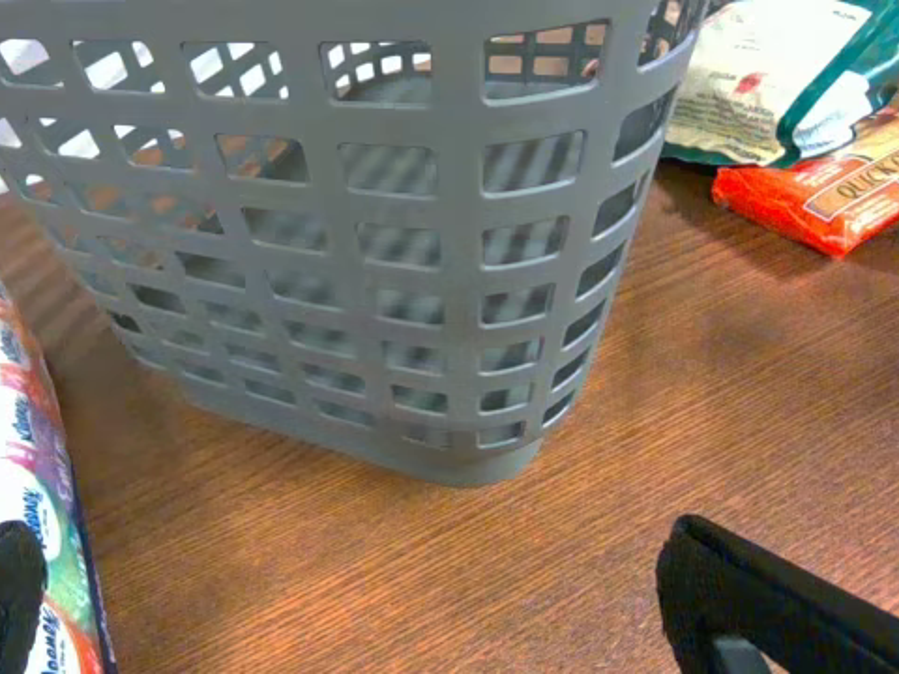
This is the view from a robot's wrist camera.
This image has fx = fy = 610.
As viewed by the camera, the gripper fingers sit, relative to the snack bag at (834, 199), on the left.
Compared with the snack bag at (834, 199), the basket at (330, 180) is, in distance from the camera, closer.
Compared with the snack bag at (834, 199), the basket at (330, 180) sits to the left in the photo.
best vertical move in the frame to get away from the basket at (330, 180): down
